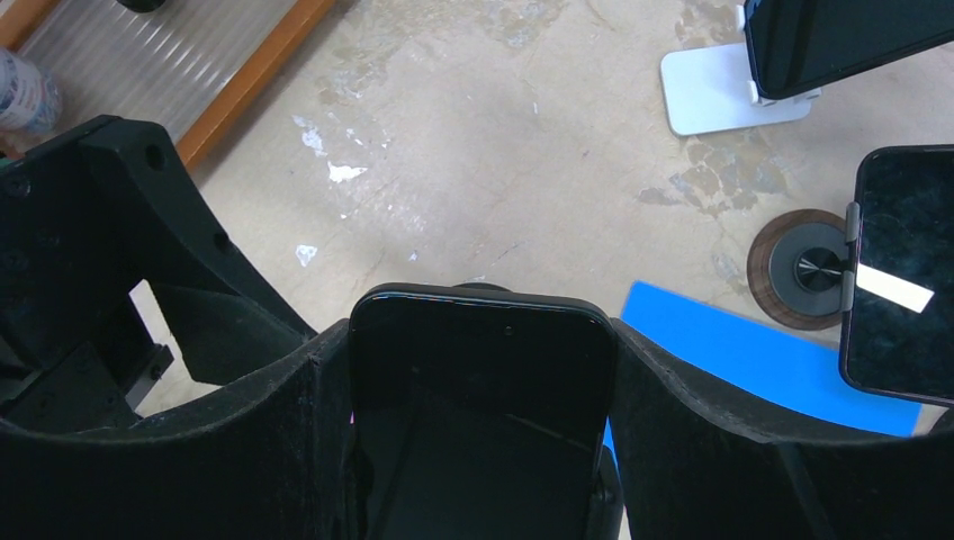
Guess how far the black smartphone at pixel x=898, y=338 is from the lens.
28.4 cm
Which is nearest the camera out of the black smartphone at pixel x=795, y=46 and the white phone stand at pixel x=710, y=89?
the black smartphone
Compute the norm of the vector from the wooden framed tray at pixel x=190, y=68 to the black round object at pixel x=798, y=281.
49.9 cm
